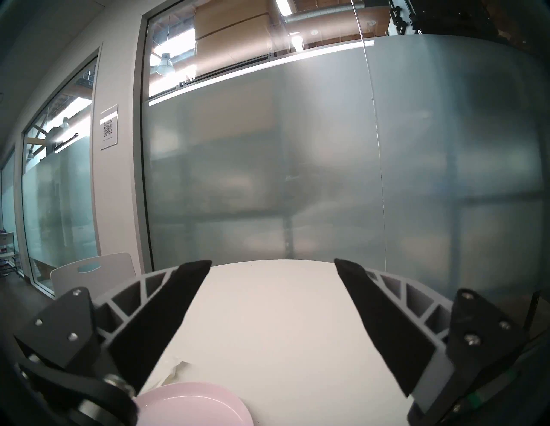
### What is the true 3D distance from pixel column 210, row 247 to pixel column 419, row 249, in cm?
It comes to 104.1 cm.

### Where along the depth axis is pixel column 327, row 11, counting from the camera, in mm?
I'd estimate 1027 mm.

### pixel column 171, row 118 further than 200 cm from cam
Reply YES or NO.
NO

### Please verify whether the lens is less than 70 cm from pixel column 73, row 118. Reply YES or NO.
NO

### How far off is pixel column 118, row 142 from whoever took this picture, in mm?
Close to 1273 mm.

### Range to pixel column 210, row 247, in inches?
Roughly 46.1 in.

